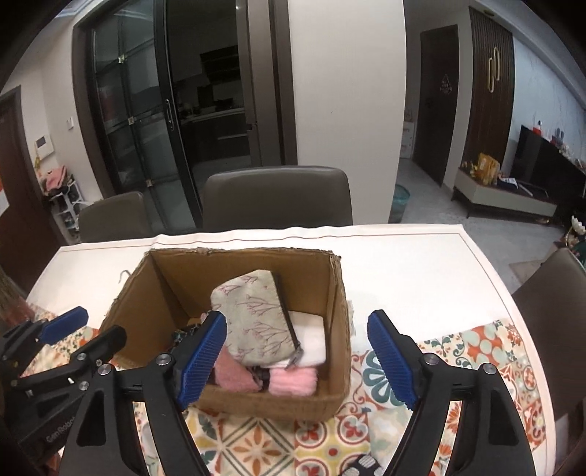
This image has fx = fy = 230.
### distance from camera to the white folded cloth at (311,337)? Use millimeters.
About 251 mm

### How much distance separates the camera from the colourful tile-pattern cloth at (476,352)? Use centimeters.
About 25.3 cm

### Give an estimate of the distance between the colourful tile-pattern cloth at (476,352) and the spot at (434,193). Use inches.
About 96.5 in

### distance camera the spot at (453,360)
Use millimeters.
About 254 mm

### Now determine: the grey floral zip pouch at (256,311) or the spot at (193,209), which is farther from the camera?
The spot at (193,209)

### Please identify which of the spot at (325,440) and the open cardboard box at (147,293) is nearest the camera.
The spot at (325,440)

